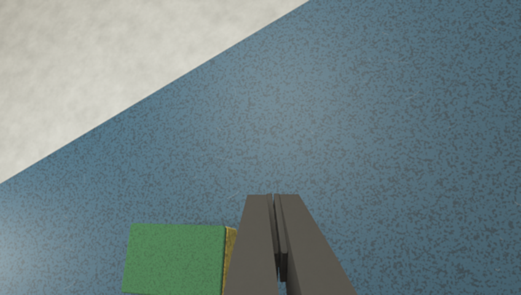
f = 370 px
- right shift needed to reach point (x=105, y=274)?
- Nope
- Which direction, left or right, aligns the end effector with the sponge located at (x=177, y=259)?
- Left
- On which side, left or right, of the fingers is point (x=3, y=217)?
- Left
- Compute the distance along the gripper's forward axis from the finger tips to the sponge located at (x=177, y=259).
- 152 mm
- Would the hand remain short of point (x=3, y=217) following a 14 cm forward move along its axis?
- Yep
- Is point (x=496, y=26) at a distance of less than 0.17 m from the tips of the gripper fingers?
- Nope
